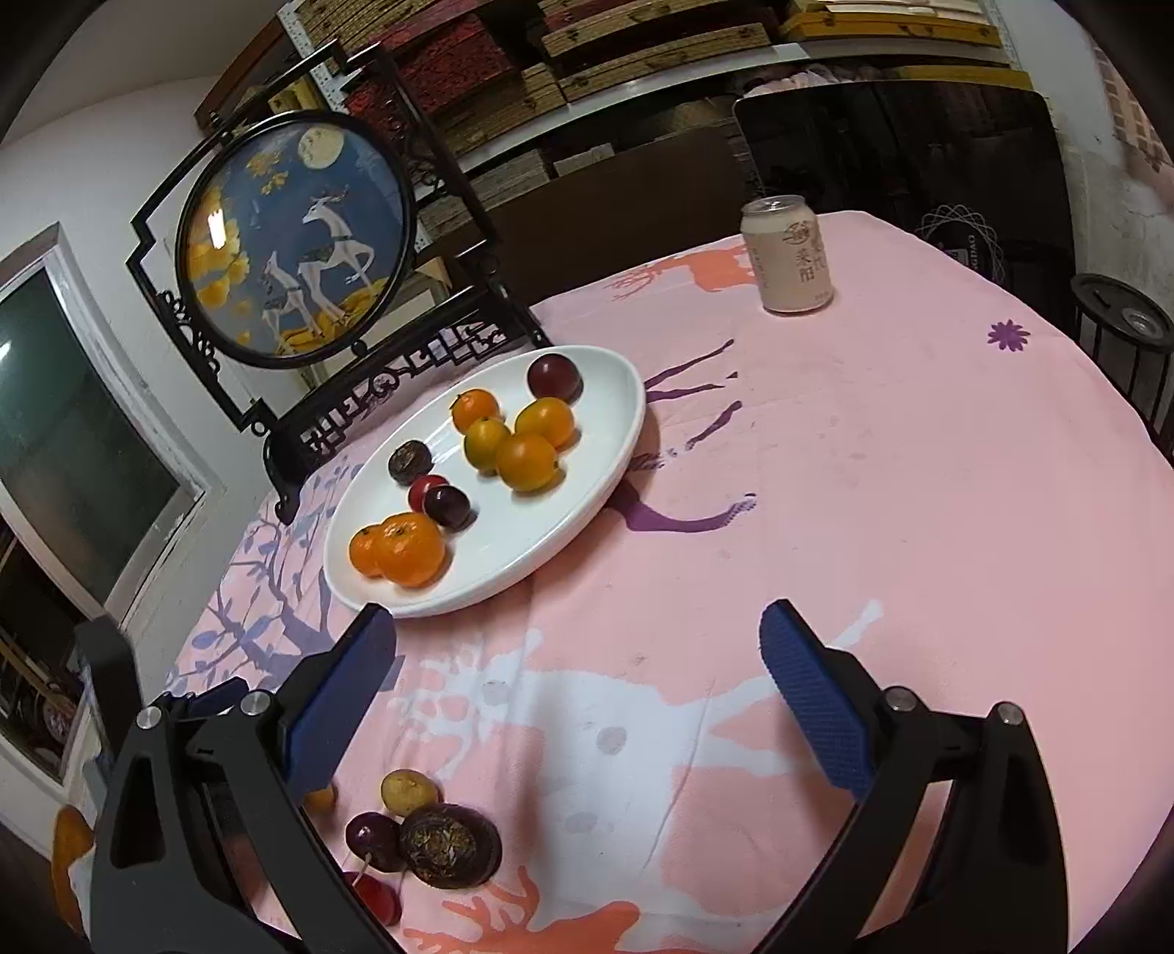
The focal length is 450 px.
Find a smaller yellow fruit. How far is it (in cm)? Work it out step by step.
Pixel: (483, 439)
Edge pixels: (472, 465), (495, 418)
Apparent size = sqrt((495 - 472)^2 + (465 - 418)^2) = 52 px
Real size ≈ 3.7 cm
Distance = focal length * real size / apparent size = 450 * 3.7 / 52 = 32.0 cm
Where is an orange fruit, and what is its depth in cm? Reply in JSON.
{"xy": [409, 544], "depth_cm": 24.9}
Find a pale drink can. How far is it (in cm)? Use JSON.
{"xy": [780, 230], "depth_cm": 27.8}
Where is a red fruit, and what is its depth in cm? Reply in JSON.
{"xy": [422, 485], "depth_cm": 30.1}
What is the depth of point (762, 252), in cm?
30.0
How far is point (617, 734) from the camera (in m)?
0.159
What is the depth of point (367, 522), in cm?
33.9
